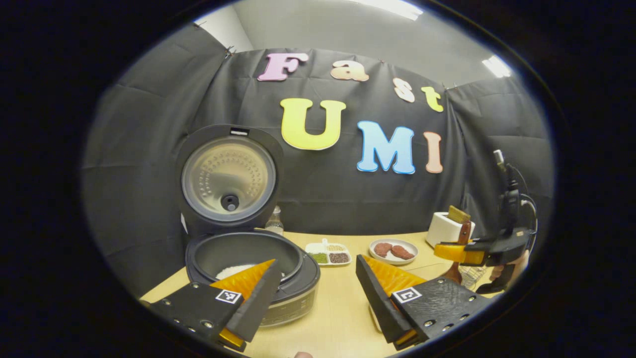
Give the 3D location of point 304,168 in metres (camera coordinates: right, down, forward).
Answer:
(-0.071, -0.077, 0.796)

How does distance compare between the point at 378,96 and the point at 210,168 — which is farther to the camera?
the point at 378,96

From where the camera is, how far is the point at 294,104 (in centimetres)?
79.6

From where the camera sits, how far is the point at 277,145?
0.35 m

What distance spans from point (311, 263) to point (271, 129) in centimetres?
75.5

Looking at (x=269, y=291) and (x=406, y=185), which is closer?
(x=269, y=291)

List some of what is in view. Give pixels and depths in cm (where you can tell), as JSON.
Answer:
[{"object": "dark wooden spoon", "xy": [453, 272]}, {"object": "rice cooker", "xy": [251, 259], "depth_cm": 34.2}]

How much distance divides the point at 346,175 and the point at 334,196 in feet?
0.46

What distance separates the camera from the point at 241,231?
1.158 feet

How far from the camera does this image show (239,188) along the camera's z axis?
350mm

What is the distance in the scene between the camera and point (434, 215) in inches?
24.99

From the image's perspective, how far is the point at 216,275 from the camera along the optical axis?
9.30 inches

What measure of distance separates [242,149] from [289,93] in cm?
71.5

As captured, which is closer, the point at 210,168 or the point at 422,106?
the point at 210,168

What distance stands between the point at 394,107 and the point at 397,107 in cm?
3.0

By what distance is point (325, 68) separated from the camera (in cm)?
81.7

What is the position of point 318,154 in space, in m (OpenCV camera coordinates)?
(-0.001, -0.160, 0.806)

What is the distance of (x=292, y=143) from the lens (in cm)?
79.4
